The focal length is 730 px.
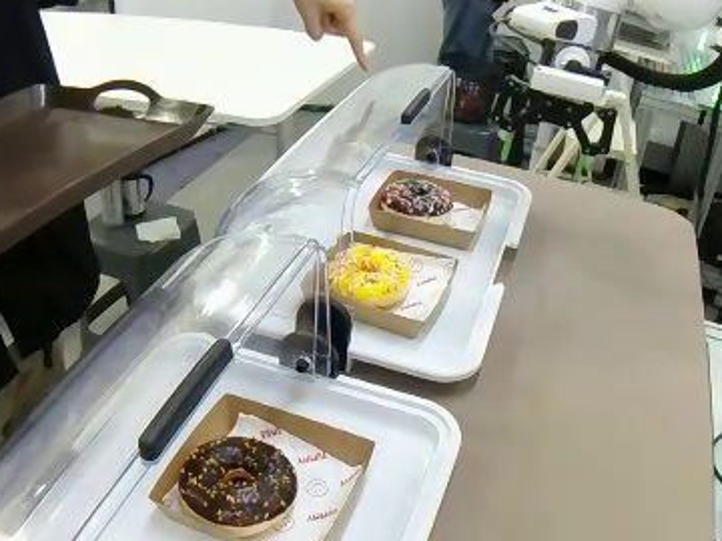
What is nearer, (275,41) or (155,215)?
(275,41)

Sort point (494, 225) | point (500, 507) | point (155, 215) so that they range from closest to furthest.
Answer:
point (500, 507), point (494, 225), point (155, 215)

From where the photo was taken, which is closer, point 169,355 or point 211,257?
point 169,355

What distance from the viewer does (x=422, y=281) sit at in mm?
815

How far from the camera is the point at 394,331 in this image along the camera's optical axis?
0.735 meters

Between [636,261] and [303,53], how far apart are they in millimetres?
951

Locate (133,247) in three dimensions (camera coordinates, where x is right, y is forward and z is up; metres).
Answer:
(-0.571, 1.771, 0.066)

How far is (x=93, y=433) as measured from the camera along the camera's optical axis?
37.1 centimetres

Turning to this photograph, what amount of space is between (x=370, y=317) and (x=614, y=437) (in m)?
0.272

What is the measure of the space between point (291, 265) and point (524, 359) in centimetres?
32.6

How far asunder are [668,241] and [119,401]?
33.29 inches

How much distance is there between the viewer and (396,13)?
10.813ft

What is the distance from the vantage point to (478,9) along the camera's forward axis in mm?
2468

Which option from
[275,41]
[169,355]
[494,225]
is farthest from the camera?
[275,41]

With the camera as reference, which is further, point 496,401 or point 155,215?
point 155,215

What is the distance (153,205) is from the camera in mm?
1951

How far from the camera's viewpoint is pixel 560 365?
2.424 feet

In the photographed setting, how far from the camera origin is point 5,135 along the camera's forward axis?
0.657m

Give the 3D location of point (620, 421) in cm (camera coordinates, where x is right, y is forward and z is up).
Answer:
(25.7, 67.5, -14.6)

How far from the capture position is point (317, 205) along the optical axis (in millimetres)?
604

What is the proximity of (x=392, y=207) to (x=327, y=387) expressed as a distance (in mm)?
342

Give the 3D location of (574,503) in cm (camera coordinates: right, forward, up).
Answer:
(18.5, 58.8, -20.0)

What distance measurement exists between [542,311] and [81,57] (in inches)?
48.17
